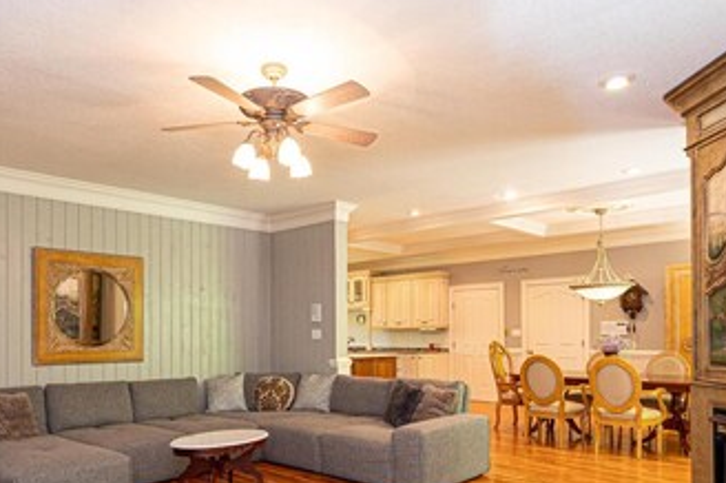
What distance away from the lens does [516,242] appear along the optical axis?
31.2 feet

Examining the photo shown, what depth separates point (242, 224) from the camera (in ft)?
22.8

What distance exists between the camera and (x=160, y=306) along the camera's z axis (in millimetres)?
5984

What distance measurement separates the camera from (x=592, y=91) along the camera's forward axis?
148 inches

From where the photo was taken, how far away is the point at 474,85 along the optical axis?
11.7 feet

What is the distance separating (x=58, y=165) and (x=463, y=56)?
3437 millimetres

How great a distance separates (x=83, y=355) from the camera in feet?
17.3

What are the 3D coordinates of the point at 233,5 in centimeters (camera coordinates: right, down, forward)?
(-56, -97, 264)

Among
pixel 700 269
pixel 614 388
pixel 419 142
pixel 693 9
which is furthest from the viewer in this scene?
pixel 614 388

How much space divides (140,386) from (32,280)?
137 centimetres

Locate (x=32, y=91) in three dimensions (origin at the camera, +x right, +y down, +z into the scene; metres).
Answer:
(-1.91, -0.84, 3.39)

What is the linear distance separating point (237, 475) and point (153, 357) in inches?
67.8

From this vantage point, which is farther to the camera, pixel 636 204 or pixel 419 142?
pixel 636 204

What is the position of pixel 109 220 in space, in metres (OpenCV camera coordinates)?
(-2.49, -0.18, 5.65)

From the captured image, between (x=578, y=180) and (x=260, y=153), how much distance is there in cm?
356

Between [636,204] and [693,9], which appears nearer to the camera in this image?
[693,9]

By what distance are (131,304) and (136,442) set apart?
173cm

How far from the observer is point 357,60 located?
3197mm

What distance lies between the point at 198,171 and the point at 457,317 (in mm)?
6666

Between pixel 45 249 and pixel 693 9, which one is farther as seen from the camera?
pixel 45 249

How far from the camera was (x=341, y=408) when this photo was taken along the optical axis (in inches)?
227

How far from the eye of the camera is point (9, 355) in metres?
4.76

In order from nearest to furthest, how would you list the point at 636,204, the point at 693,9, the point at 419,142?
the point at 693,9
the point at 419,142
the point at 636,204
